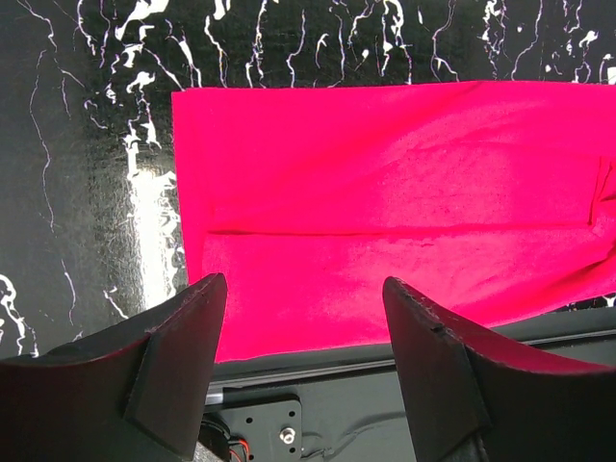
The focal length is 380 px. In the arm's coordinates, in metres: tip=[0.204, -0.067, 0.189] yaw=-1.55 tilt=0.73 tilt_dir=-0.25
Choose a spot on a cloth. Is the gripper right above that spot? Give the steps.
Cloth: at (472, 190)
Where the gripper would land: (256, 223)
Offset right in the picture: about 0.208 m
Offset up in the picture: about 0.030 m
Picture right, in the arm's axes = (cos(yaw), sin(yaw)) = (cos(-1.55), sin(-1.55)) = (0.021, -1.000)
Picture up, in the arm's axes = (-sin(yaw), cos(yaw)) = (1.000, 0.021)
Move = offset right * picture right + offset up * picture up = 0.208 * (0.021, -1.000) + 0.030 * (1.000, 0.021) = (0.034, -0.207) m
Goal = tip + move = (0.204, -0.067) + (0.034, -0.207) = (0.238, -0.274) m
Distance to move = sqrt(0.034^2 + (-0.207)^2) = 0.210 m
Lined up (within 0.02 m)? 0.210 >= 0.02, so no
